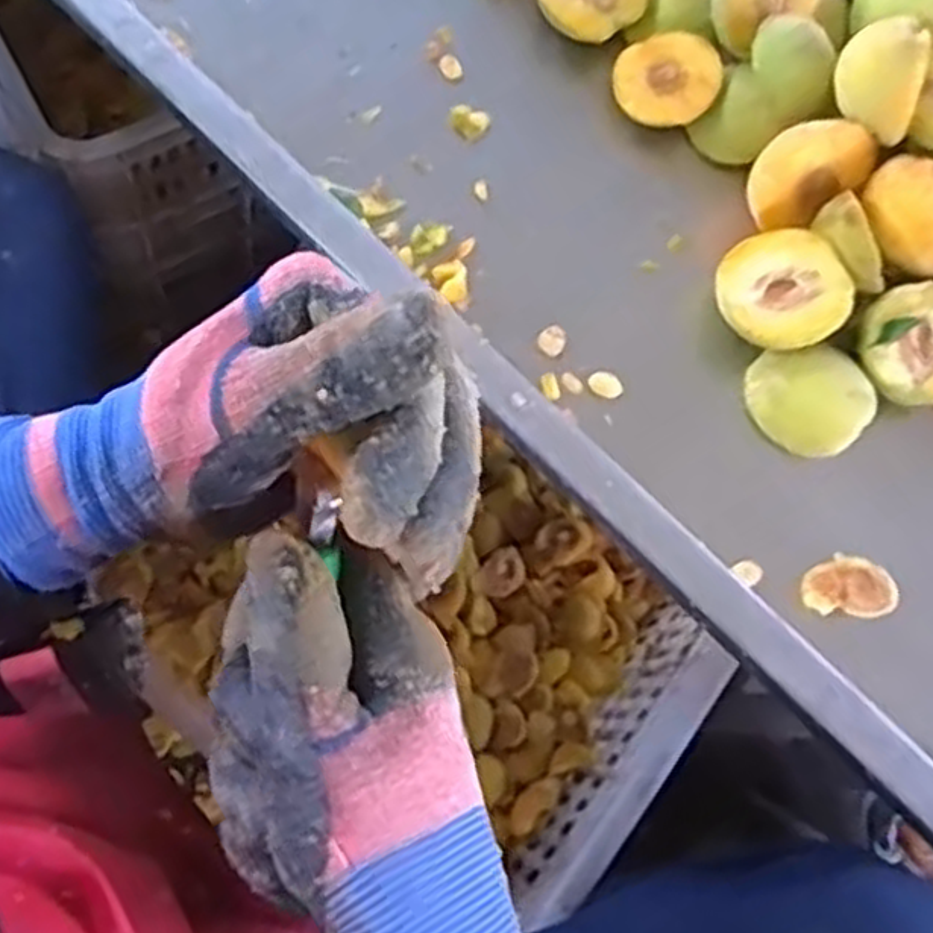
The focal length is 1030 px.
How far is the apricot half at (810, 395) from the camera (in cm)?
48.6
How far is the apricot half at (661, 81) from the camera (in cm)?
53.3
